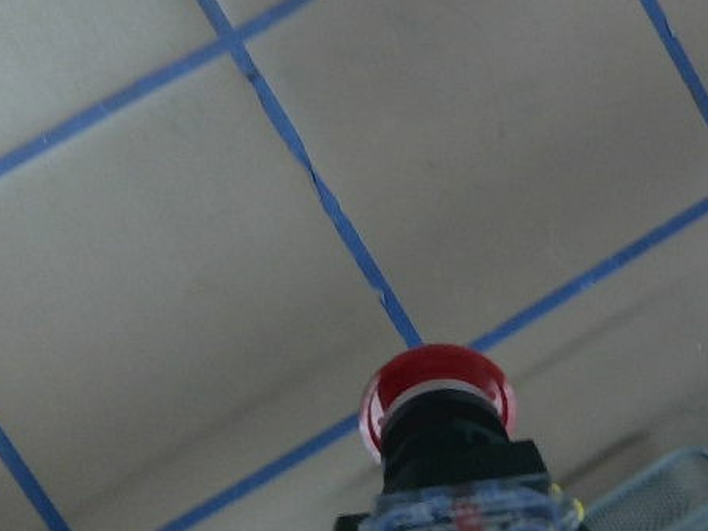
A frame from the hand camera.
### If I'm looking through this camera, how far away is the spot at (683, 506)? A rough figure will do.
It's roughly 45 cm from the lens.

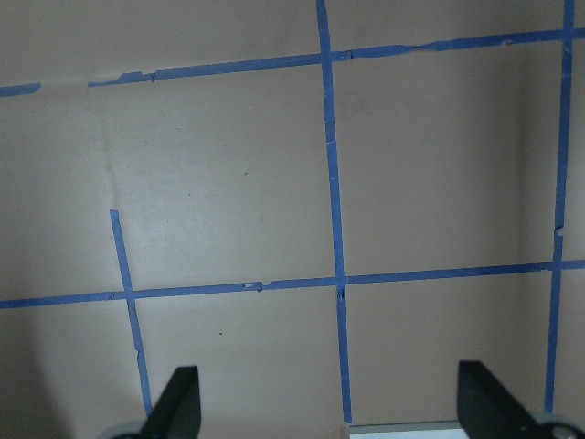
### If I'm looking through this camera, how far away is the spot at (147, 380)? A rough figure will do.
It's roughly 52 cm from the lens.

